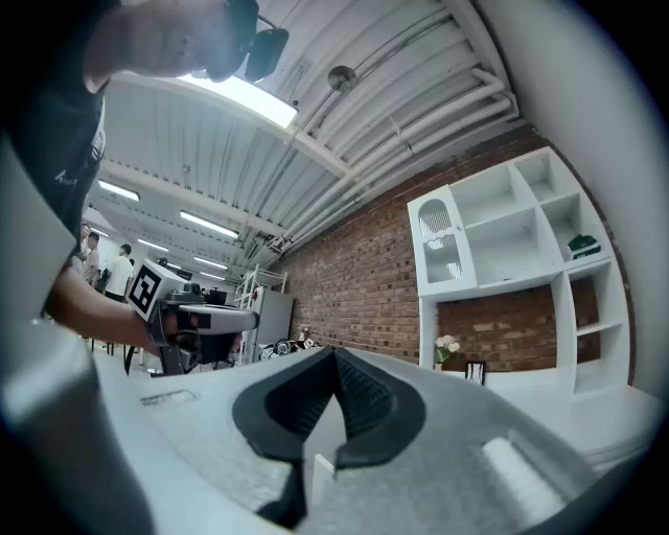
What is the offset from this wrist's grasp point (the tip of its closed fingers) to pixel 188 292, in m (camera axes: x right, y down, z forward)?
(-0.214, -0.016, 0.079)

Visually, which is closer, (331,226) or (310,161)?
(310,161)

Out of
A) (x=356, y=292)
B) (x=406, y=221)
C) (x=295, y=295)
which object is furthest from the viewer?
(x=295, y=295)

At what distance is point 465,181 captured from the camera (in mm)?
755

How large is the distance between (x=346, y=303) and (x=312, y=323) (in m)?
0.719

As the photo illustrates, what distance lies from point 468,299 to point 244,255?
5.656m

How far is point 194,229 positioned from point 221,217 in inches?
59.49

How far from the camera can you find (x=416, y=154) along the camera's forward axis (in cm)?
122.4

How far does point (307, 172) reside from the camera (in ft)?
6.737

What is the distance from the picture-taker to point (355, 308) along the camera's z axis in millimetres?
1620

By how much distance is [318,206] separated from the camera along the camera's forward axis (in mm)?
2077

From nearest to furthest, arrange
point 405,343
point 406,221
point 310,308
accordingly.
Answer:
point 405,343, point 406,221, point 310,308

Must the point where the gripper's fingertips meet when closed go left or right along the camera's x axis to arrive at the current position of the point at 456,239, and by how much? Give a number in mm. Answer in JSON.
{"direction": "right", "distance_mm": 666}

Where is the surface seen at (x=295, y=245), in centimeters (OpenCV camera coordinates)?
(-90.2, -49.7, 345.8)

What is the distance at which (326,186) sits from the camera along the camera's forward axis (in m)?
2.258

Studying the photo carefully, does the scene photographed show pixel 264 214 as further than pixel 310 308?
Yes

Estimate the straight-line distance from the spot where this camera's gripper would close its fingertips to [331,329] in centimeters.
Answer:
182.6

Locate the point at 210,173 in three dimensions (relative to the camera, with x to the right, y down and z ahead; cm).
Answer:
(-207.8, -155.3, 200.0)

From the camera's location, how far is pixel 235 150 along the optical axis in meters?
1.675

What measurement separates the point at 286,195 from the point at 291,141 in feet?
3.792

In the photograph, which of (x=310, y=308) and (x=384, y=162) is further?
(x=310, y=308)

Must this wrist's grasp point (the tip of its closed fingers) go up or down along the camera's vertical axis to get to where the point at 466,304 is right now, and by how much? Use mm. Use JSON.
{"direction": "down", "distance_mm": 193}

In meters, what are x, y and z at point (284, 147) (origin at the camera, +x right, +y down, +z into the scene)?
(-0.646, -1.521, 1.684)

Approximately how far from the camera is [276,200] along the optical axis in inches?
102.56

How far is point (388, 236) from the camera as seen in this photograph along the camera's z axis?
156.5 cm

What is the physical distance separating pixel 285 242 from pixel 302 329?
1825 millimetres

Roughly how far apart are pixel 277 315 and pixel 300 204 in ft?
6.361
